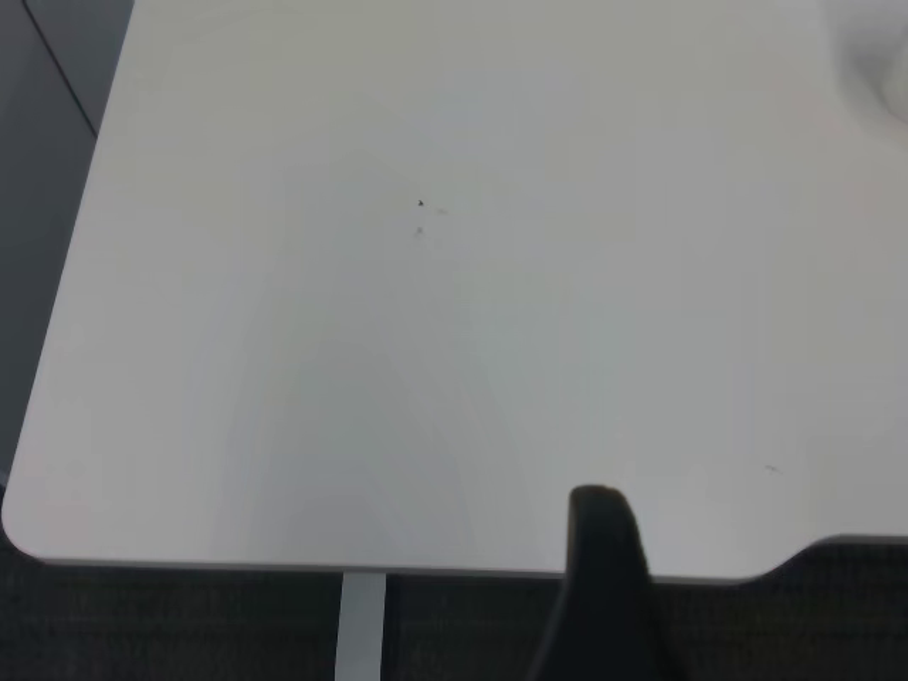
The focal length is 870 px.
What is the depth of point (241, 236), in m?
0.54
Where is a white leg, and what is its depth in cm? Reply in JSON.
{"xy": [361, 627], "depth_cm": 123.3}
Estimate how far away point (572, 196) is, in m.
0.56
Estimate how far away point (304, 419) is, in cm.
48.7
